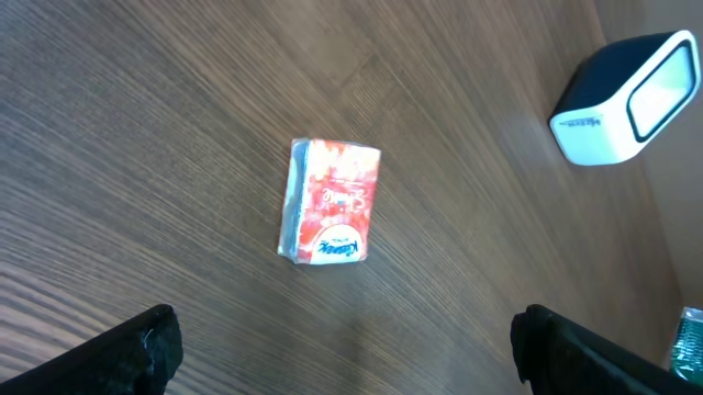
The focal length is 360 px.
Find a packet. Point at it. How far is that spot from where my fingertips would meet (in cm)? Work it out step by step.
Where the fingertips would meet: at (349, 324), depth ≈ 9.5 cm
Packet: at (333, 173), depth ≈ 21.1 cm
Ahead = object depth − fingertip depth = 21.1 − 9.5 = 11.6 cm
Right of the fingertips ≈ -1.0 cm
Down from the fingertips ≈ -4.8 cm
Straight-line distance = √(ahead² + right² + down²) = √(11.6² + (-1.0)² + (-4.8)²) = 12.6 cm
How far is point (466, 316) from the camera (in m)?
0.347
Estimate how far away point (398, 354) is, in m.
0.301
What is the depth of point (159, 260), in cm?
19.0
